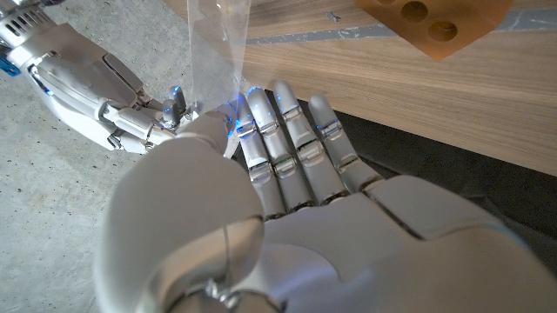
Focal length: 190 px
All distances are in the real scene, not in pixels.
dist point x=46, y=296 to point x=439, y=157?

Looks like 136.4 cm.

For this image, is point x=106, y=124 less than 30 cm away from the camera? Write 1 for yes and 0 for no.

1

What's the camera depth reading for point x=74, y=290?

Close to 80.2 cm.

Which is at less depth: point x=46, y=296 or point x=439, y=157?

Point x=439, y=157, I think.

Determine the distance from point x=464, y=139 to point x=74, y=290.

About 135.0 cm, straight-line.

